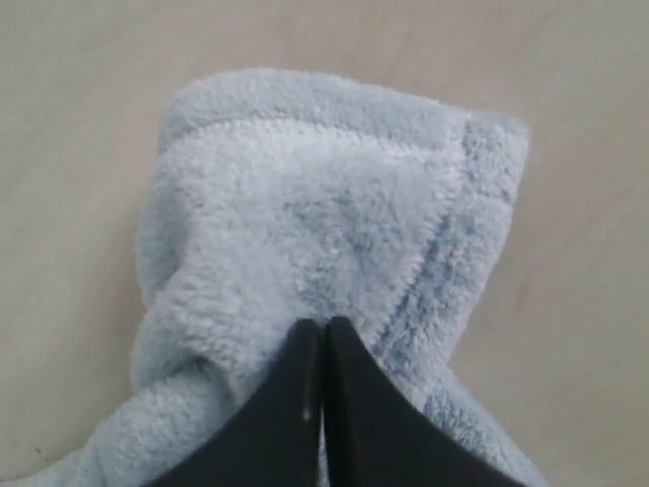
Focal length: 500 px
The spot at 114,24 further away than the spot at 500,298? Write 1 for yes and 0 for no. 1
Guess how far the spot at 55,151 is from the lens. 20.5cm
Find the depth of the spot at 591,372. 12.8cm
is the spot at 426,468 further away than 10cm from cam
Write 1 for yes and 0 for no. 0
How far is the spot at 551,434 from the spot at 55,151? 20.2cm
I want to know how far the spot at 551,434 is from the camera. 13.3cm
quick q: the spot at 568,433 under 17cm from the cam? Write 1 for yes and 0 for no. 1
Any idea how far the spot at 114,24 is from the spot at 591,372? 19.2cm
